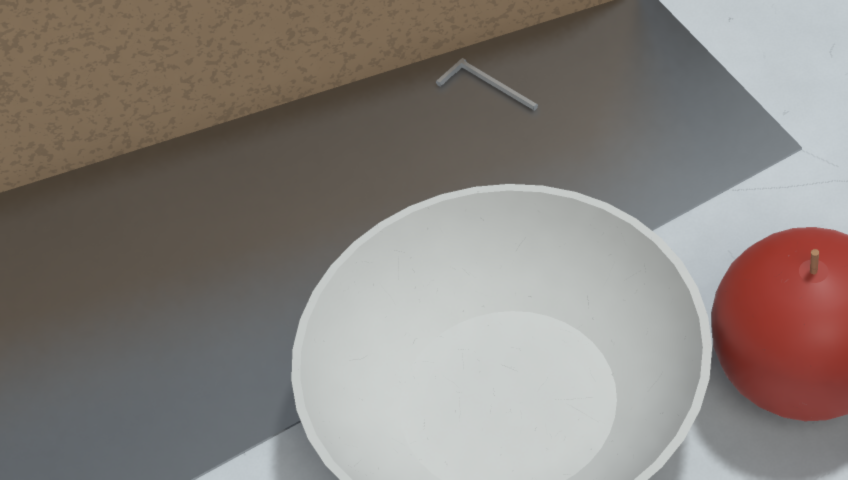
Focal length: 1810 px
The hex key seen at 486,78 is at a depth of 0.724 meters.
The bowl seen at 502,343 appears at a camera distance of 0.644 meters.
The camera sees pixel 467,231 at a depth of 0.649 meters.
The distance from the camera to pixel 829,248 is 0.586 meters.
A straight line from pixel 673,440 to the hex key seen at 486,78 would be 0.205 meters long.
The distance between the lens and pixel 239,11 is 0.688 meters.
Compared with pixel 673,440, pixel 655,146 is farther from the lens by 0.122 meters.
